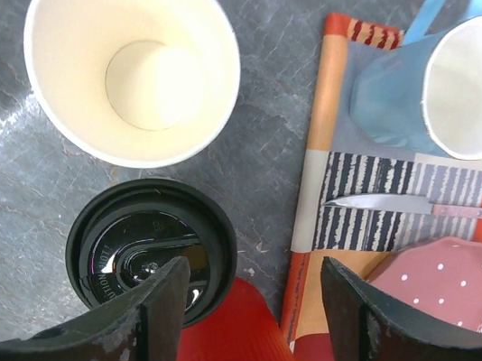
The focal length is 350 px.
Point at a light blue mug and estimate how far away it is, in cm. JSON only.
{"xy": [450, 93], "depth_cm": 24.7}
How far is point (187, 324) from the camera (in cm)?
18.9
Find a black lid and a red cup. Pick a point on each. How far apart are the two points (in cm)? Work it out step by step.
Black lid: pixel (143, 223), depth ≈ 17.4 cm
Red cup: pixel (236, 356), depth ≈ 20.9 cm
Offset in the image plane ≈ 9.1 cm
Depth offset = 20.9 − 17.4 = 3.5 cm
Distance = √(offset in the image plane² + depth offset²) = √(9.1² + 3.5²) = 9.7 cm
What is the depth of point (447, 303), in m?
0.385
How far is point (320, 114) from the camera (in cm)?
29.7
